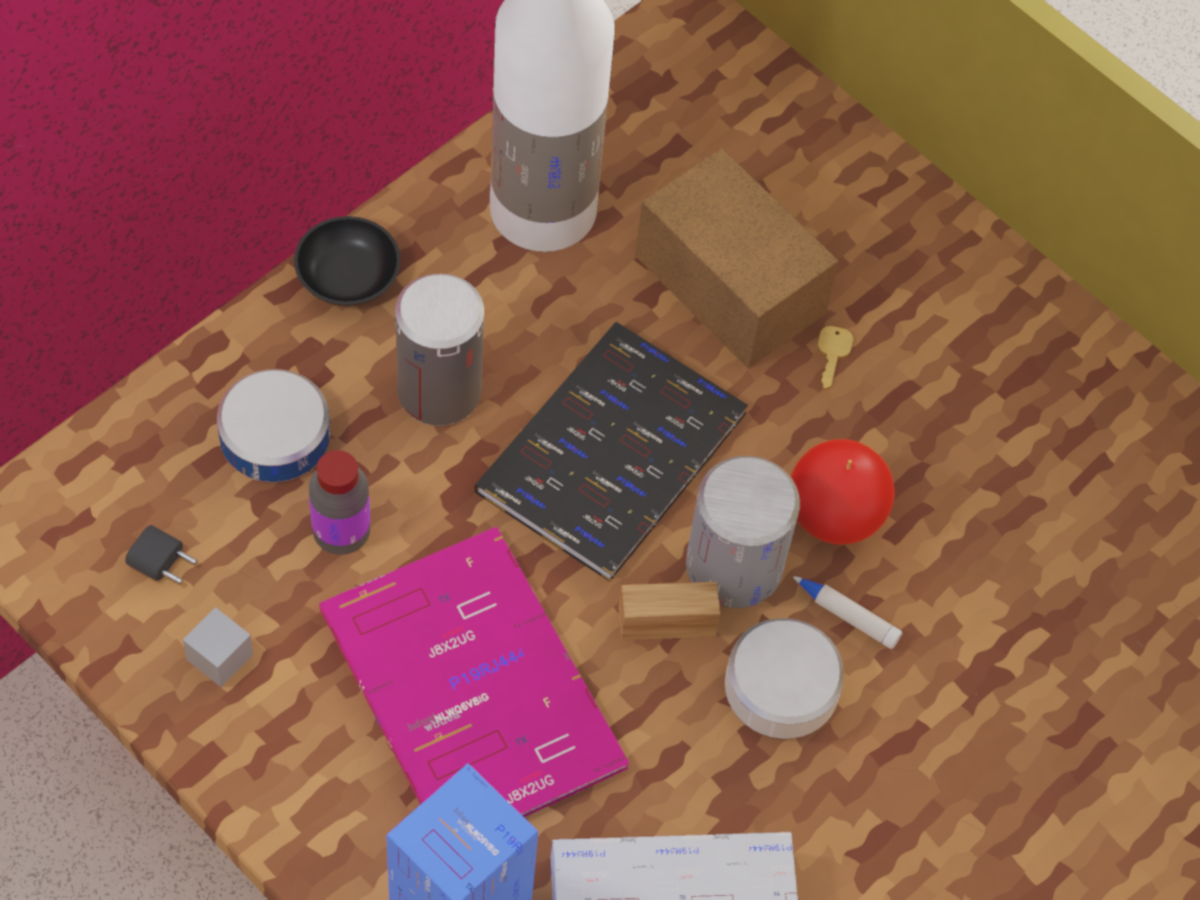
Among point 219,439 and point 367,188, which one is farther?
point 367,188

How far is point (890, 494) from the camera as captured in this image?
193.1cm

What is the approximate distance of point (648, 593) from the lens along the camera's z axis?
6.216 feet

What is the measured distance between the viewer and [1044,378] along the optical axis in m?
2.054

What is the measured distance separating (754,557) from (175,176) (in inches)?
28.83

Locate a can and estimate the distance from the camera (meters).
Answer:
(273, 425), 1.952 meters

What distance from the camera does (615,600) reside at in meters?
1.934

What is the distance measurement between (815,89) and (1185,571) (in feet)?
1.722

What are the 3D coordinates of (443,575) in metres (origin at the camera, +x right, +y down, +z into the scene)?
(-0.117, 0.094, 1.925)

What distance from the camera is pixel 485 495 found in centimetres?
197.0

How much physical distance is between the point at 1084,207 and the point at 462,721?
64.2 centimetres

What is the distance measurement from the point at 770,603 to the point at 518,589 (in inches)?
7.52

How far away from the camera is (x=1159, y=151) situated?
6.298 feet

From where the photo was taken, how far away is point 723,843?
5.920 feet

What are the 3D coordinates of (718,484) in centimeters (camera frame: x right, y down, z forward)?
(8.6, 2.5, 186.3)

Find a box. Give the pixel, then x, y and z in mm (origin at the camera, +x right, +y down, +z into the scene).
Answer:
[735, 257], at (106, -150, 2001)

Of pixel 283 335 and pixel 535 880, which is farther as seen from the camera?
pixel 283 335

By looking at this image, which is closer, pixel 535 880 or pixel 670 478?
pixel 535 880

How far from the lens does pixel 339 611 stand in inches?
75.00
